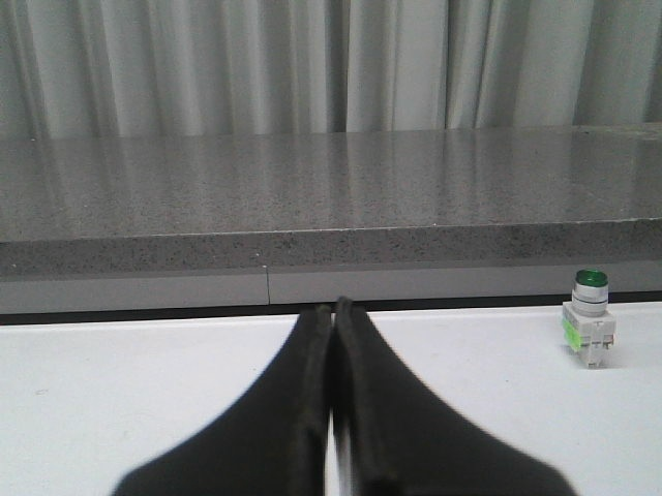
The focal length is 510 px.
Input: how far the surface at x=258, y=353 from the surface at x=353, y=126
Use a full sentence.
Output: Measured point to point, the surface at x=258, y=353 and the surface at x=353, y=126 are 728 mm apart.
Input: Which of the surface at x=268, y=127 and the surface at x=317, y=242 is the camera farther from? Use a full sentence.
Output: Between the surface at x=268, y=127 and the surface at x=317, y=242, the object deeper in the scene is the surface at x=268, y=127.
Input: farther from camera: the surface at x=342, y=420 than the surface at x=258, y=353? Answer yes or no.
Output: No
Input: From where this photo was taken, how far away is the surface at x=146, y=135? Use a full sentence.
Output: The surface at x=146, y=135 has a depth from the camera of 1123 mm.
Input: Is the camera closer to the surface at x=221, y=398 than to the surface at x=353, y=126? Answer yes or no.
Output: Yes
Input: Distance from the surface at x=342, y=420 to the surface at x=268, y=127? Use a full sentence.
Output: Measured point to point, the surface at x=268, y=127 and the surface at x=342, y=420 are 1061 mm apart.
